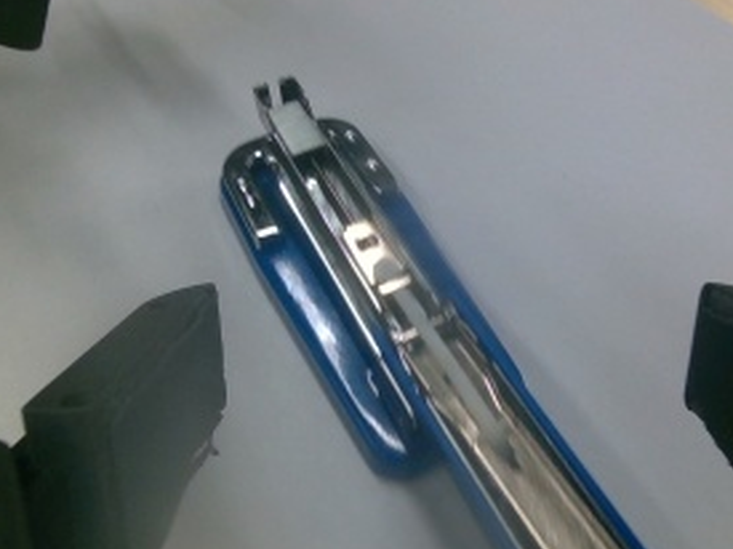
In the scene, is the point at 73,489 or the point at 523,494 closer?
the point at 73,489

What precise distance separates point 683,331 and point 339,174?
0.121 m

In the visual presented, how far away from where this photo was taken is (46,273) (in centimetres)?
20.6

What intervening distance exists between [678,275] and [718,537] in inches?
3.33

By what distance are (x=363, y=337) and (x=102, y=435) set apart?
4.06 inches

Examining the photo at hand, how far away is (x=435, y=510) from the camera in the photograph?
151 mm

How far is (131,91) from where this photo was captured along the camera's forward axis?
26.5cm

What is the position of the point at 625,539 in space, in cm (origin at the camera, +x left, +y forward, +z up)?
(-5.2, 11.3, -5.3)

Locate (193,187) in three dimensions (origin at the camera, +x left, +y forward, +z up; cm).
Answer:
(6.6, 22.7, 3.3)

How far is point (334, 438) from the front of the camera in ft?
0.541

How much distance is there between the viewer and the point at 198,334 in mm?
86

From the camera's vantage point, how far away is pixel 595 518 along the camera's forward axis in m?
0.116

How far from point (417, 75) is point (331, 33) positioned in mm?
55

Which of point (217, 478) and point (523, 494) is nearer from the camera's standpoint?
point (523, 494)

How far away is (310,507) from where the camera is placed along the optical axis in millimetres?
154

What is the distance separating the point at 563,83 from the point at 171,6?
20.3cm

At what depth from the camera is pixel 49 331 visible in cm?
19.1

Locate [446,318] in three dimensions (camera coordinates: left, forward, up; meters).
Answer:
(-0.021, 0.150, -0.011)

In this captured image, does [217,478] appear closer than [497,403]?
No

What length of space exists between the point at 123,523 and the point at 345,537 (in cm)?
9.3

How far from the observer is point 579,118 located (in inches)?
9.48

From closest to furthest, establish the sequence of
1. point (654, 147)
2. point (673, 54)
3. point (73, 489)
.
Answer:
point (73, 489) → point (654, 147) → point (673, 54)

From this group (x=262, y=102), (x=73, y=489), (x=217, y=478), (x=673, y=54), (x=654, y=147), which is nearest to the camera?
(x=73, y=489)
